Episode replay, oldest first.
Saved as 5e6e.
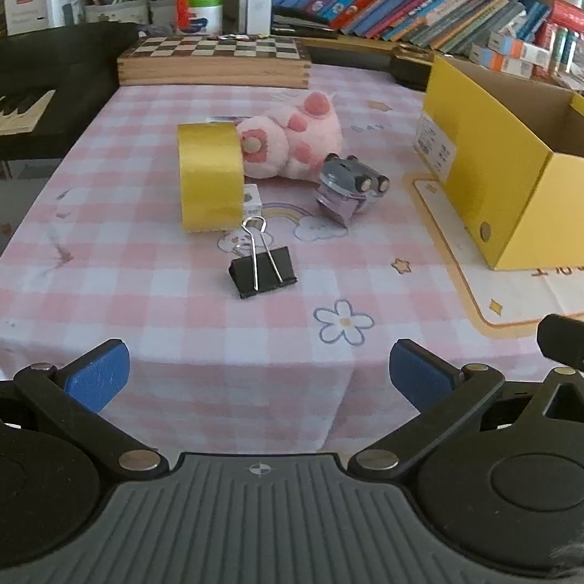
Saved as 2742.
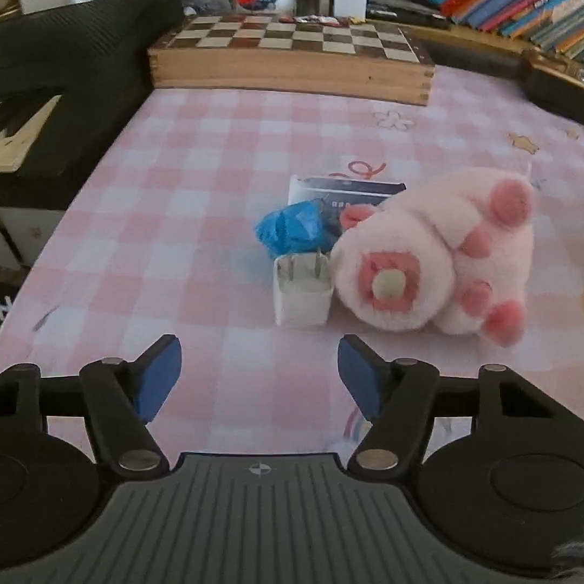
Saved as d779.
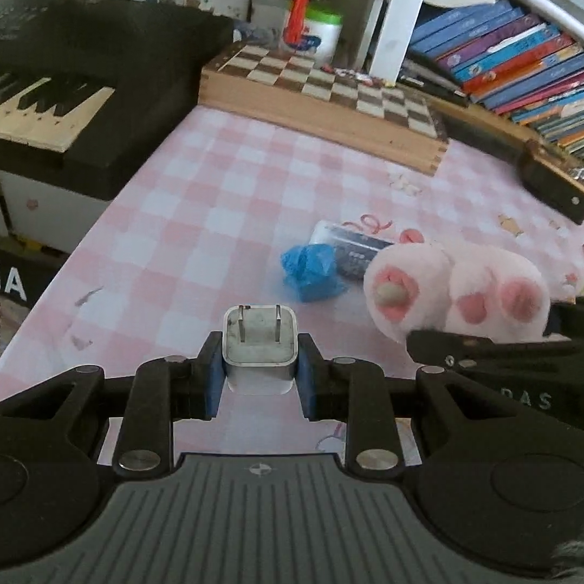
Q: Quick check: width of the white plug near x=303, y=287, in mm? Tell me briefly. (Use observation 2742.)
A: The white plug near x=303, y=287 has a width of 28 mm.
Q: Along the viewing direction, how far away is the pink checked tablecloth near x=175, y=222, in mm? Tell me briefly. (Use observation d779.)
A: The pink checked tablecloth near x=175, y=222 has a depth from the camera of 305 mm.
